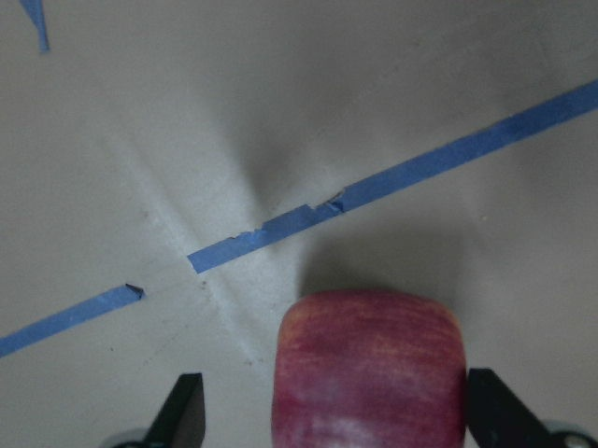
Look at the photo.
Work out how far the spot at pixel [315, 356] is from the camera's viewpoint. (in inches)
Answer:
6.0
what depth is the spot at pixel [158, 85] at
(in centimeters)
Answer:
16.0
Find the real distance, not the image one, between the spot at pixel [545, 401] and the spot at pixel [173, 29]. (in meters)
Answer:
0.230
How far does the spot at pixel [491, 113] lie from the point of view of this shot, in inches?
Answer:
6.1
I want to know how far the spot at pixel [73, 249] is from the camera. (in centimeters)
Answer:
19.2
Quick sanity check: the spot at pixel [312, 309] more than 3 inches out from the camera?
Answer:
Yes.
